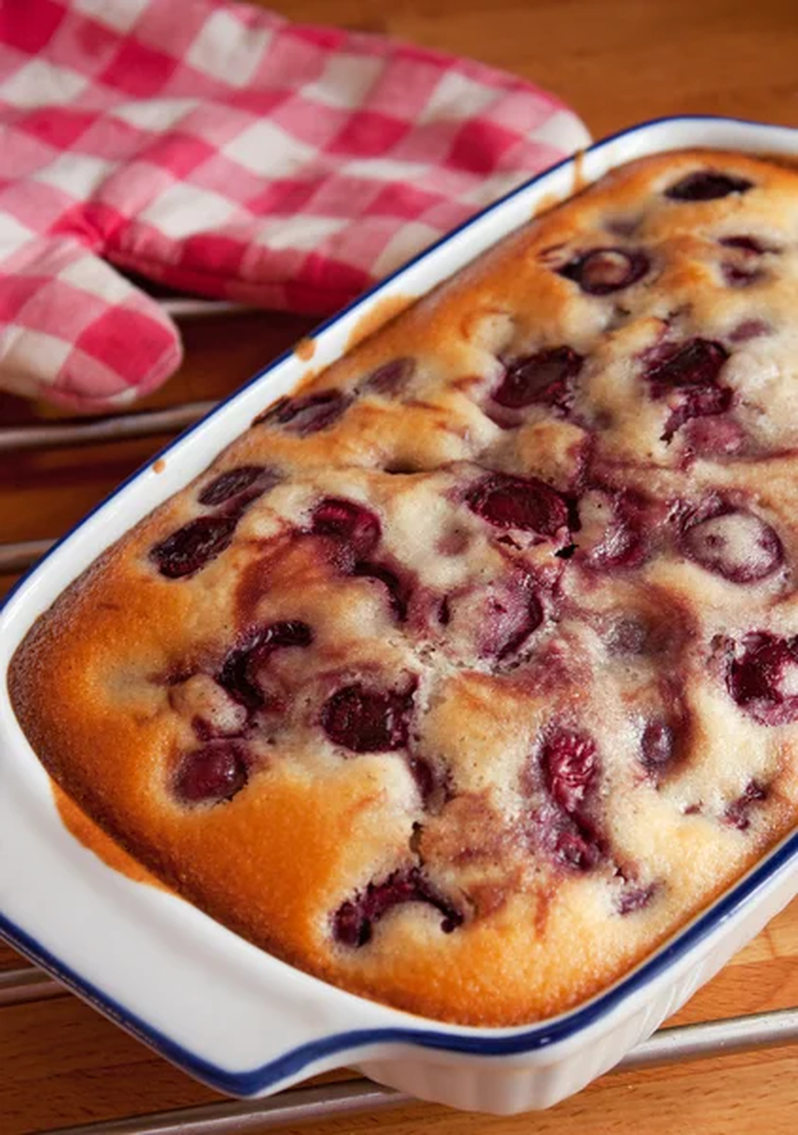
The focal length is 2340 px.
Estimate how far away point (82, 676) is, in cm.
52.8
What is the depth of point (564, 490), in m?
0.554
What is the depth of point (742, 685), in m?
0.518
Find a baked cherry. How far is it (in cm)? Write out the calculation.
Location: (384, 901)
Endpoints: (333, 922), (439, 893)
Size in the image = sqrt((439 - 333)^2 + (922 - 893)^2) = 110 px
Actual size ≈ 2.3 cm
Depth = focal length * actual size / size in the image = 2340 * 2.3 / 110 = 48.9 cm
